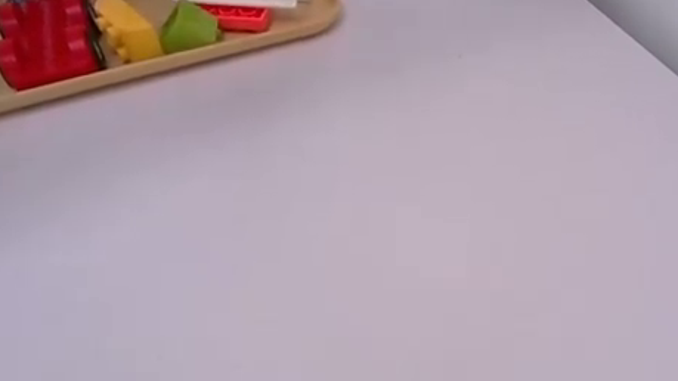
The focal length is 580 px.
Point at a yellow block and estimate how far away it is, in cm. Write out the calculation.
Location: (129, 31)
Edges: (109, 42), (142, 16)
Size in the image = √((142 - 109)² + (42 - 16)²) = 42 px
Physical size ≈ 2.9 cm
Depth = focal length × physical size / size in the image = 580 × 2.9 / 42 = 40.0 cm
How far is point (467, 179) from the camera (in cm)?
35.3
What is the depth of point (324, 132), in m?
0.38
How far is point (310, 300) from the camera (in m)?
0.30
